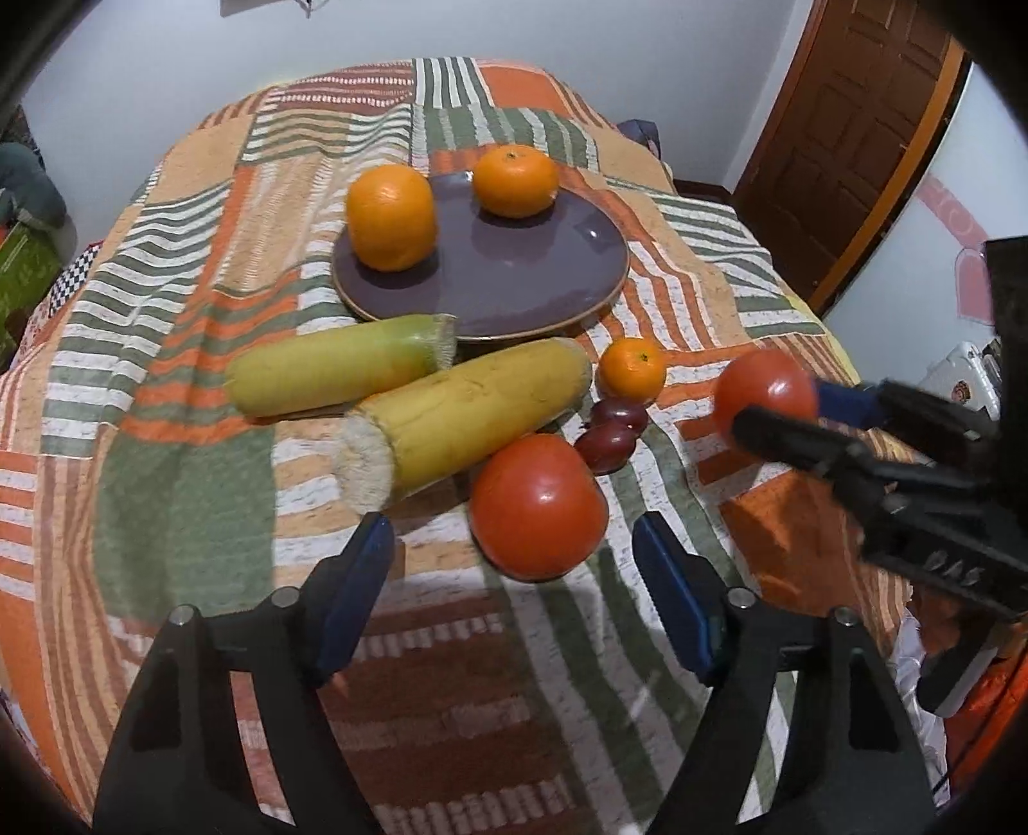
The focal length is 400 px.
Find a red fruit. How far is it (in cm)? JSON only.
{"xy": [537, 509], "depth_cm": 12.1}
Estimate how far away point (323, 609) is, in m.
0.068
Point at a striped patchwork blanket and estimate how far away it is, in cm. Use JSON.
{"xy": [505, 706], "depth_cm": 10.6}
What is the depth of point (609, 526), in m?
0.154
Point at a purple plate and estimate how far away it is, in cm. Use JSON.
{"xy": [512, 279], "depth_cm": 23.7}
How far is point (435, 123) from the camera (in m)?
0.351
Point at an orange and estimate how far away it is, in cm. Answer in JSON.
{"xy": [390, 207], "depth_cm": 18.5}
